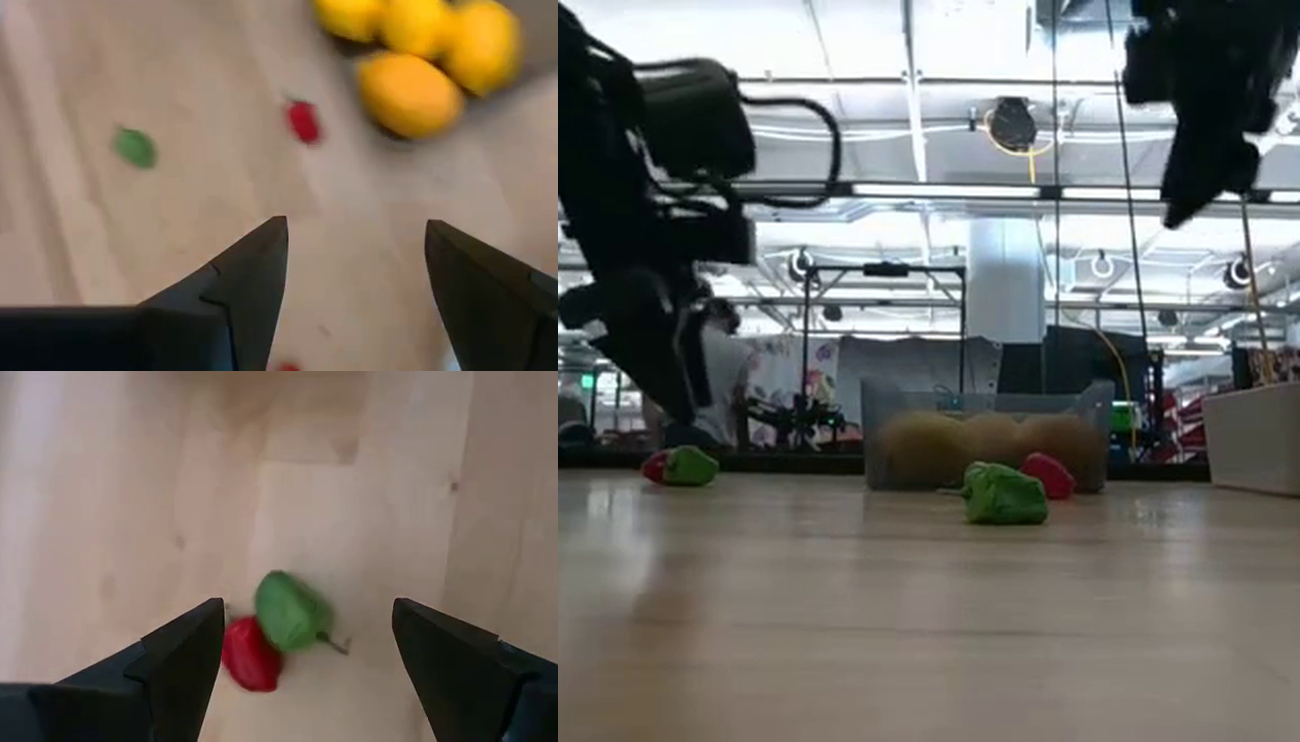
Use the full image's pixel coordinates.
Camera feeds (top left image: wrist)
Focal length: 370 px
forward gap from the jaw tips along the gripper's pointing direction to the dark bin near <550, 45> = 0.163 m
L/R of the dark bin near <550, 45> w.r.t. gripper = right
